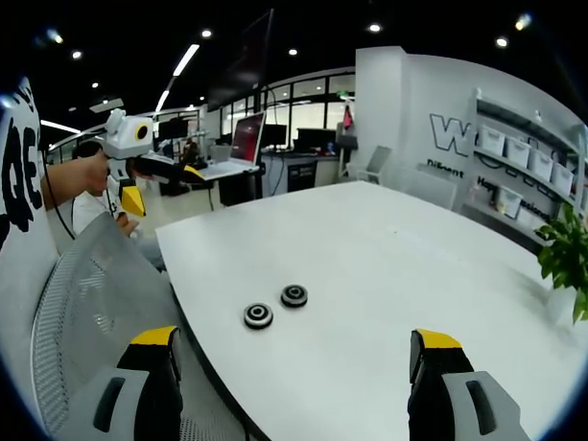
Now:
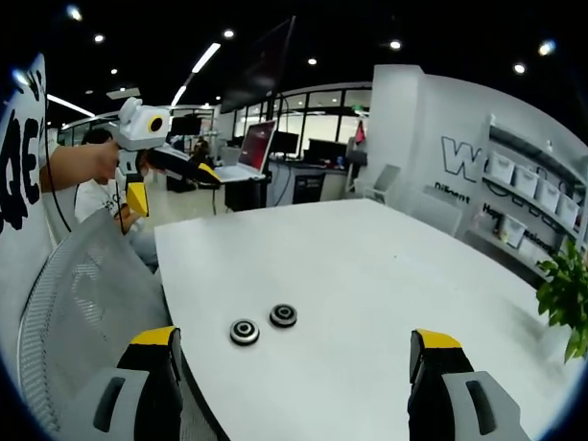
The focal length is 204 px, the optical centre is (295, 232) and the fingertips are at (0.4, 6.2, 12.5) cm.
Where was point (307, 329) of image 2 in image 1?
[317, 307]
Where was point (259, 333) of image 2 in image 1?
[272, 315]
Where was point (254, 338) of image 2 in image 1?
[268, 320]
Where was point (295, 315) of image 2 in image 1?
[306, 294]
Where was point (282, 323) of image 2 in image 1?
[293, 303]
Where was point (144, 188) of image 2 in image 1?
[138, 191]
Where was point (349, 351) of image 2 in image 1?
[361, 325]
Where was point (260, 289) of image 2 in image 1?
[267, 273]
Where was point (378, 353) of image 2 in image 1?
[388, 326]
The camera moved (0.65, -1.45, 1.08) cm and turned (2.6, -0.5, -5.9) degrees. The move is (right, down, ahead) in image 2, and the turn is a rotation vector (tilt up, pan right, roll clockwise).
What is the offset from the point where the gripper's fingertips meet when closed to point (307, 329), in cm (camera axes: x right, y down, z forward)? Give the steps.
Same point in image 1: (317, 307)
Lens distortion: small
Corrected for the turn = (317, 307) rotated by (-2.6, 0.5, 5.9) degrees = (311, 320)
Parallax in y = 320 - 329 = -9 px, too small to triangulate
Depth by eye ≈ 30.0 cm
Right of the camera ≈ 1.8 cm
Down from the camera ≈ 15.5 cm
Offset = (right, down, depth) - fingertips = (1.8, 15.5, 30.0) - (0.4, 6.2, 12.5) = (1.4, 9.3, 17.5) cm
Between the fingers? no
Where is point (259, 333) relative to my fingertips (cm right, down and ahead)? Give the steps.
Same point in image 1: (272, 315)
Lens distortion: too large to triangulate
Depth by eye ≈ 27.0 cm
Right of the camera ≈ -5.3 cm
Down from the camera ≈ 14.8 cm
Offset = (right, down, depth) - fingertips = (-5.3, 14.8, 27.0) - (0.4, 6.2, 12.5) = (-5.7, 8.6, 14.5) cm
Between the fingers? no
